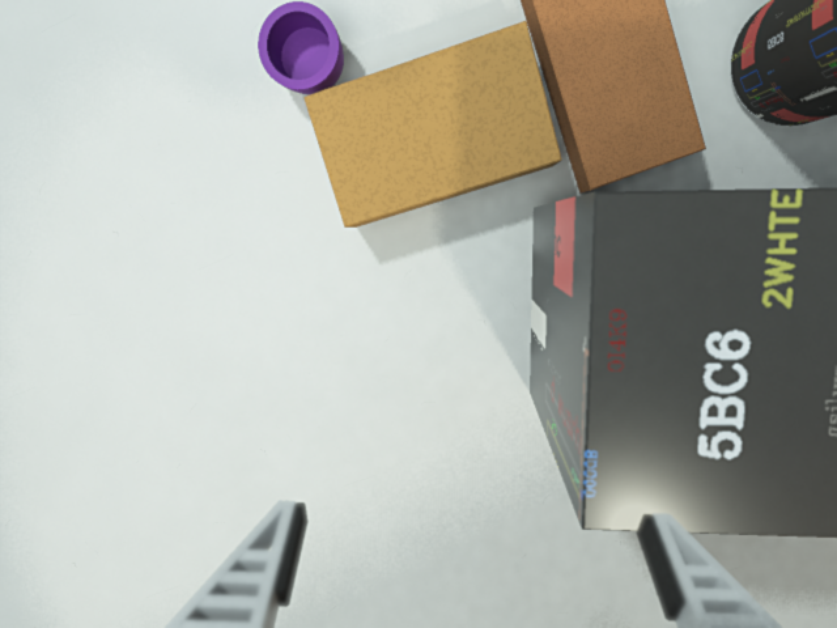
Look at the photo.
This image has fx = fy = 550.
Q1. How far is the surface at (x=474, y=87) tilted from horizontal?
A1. approx. 0 degrees

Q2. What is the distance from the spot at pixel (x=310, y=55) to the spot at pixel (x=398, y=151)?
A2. approx. 0.08 m

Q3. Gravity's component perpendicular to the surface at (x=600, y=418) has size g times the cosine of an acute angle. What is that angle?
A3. approx. 0 degrees

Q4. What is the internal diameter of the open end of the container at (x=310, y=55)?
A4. approx. 0.03 m

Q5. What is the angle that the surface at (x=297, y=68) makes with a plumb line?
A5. approx. 90 degrees

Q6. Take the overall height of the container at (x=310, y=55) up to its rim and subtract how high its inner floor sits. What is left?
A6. approx. 0.02 m

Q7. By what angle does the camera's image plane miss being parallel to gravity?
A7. approx. 80 degrees

